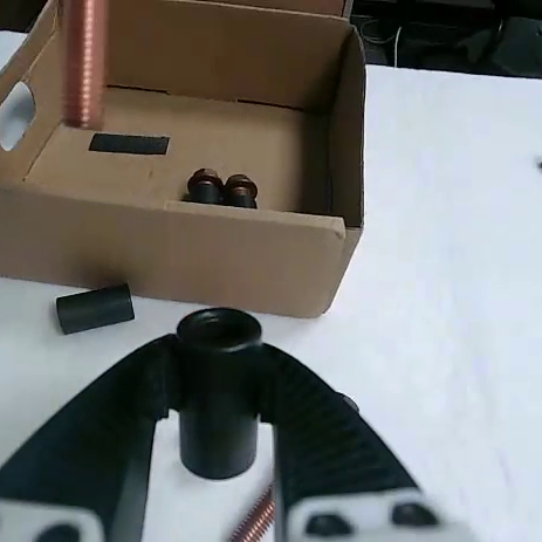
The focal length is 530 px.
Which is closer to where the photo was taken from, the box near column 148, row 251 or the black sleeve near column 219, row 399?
black sleeve
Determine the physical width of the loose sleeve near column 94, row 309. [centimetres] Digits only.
1.8
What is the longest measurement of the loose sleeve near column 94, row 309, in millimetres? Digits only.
33
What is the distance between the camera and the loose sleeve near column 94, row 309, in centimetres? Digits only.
24.3
